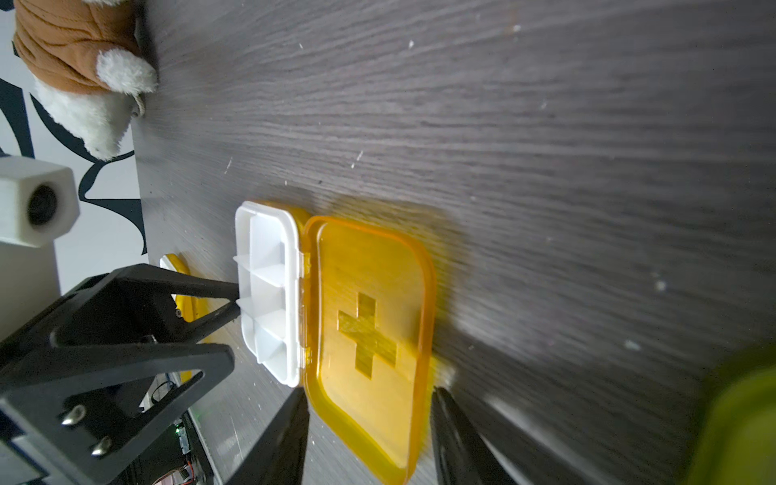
What forward distance along the tool axis separates the fingertips from the lid at column 367, row 305?
[A] 5.6 centimeters [B] 2.7 centimeters
B
Estimate how far the lid at column 367, row 305 sits to the left or right of the gripper tips. In cm, please.
0.5 centimeters to the left.
